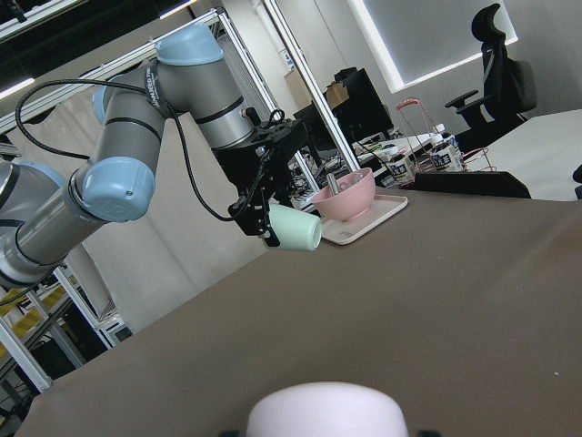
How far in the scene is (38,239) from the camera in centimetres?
54.8

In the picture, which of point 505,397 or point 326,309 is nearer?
point 505,397

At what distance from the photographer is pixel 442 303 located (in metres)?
0.611

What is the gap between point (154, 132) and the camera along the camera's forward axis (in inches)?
21.29

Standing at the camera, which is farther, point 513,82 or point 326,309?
point 513,82

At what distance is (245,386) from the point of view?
688 mm

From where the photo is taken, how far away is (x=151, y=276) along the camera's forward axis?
6.130 ft

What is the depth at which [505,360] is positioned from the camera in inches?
17.91

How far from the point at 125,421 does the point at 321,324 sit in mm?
421

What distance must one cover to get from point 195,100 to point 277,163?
13.6 centimetres

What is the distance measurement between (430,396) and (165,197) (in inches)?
62.73

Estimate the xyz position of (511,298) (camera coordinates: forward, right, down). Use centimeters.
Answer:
(54.1, 28.3, 10.4)

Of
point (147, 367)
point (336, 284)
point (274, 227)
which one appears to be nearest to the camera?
point (274, 227)

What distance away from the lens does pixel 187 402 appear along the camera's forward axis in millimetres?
737

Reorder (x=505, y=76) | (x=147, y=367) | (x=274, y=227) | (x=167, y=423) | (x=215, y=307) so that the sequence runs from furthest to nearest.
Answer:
(x=505, y=76) → (x=215, y=307) → (x=147, y=367) → (x=167, y=423) → (x=274, y=227)

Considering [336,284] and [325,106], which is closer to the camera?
[336,284]

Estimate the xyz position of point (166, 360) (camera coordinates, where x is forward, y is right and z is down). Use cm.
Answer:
(97.1, -28.9, 33.0)

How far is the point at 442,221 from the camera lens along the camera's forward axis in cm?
86.9

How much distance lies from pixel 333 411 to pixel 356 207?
1065mm

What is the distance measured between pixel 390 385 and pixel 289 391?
434 millimetres

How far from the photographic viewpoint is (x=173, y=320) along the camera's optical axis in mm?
1217

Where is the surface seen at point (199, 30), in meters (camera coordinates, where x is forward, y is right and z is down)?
(0.516, -0.114, -0.229)

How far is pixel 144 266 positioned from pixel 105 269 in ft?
0.528
